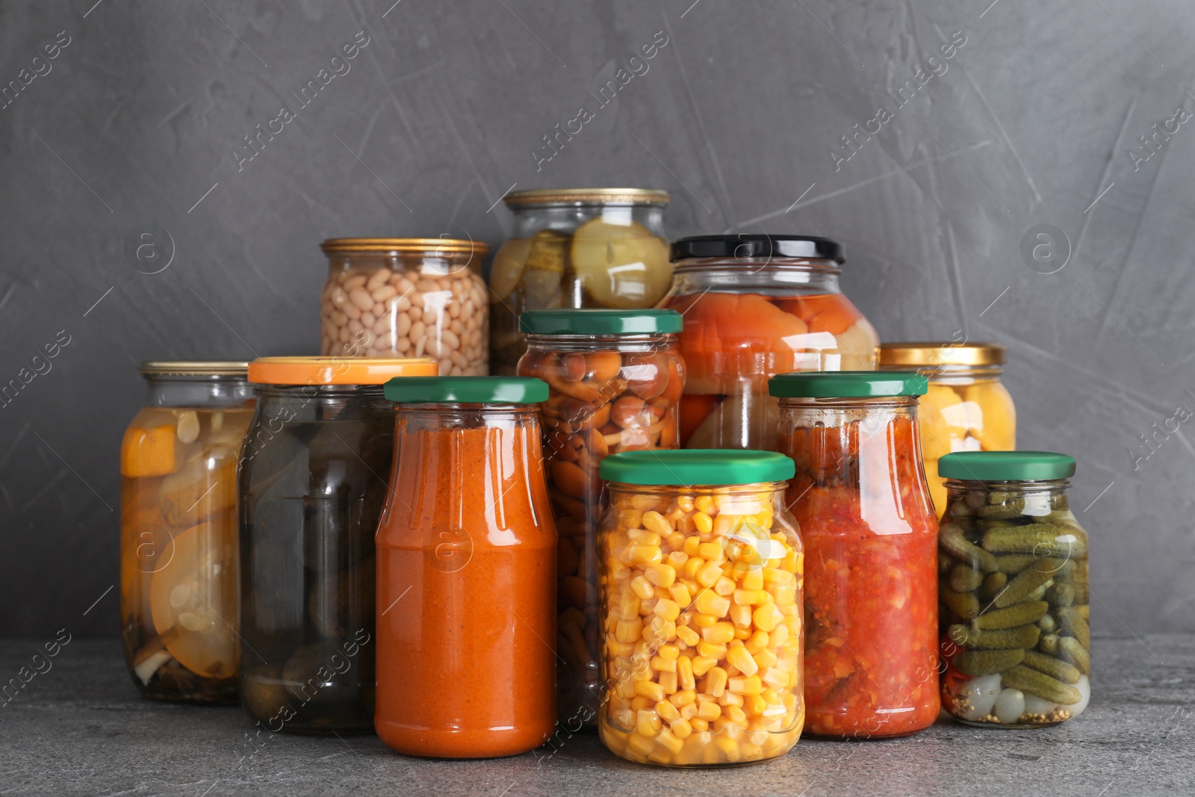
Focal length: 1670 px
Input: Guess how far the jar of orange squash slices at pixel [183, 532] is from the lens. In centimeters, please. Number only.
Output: 87.0
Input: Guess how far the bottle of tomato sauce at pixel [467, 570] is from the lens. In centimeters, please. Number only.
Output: 75.0
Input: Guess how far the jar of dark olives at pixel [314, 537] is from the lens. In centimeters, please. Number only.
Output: 79.4
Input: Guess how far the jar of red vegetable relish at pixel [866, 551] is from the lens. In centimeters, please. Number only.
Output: 77.9
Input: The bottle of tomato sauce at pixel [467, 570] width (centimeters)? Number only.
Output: 7.9
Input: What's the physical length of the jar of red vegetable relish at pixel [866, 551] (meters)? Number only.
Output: 0.170
